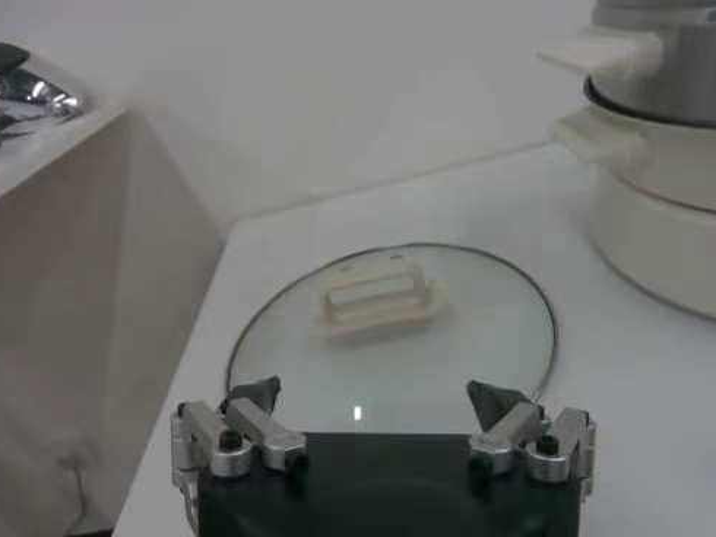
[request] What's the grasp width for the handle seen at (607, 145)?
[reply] It's about 3.5 cm across.
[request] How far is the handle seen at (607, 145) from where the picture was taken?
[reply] It's 32.5 cm away.
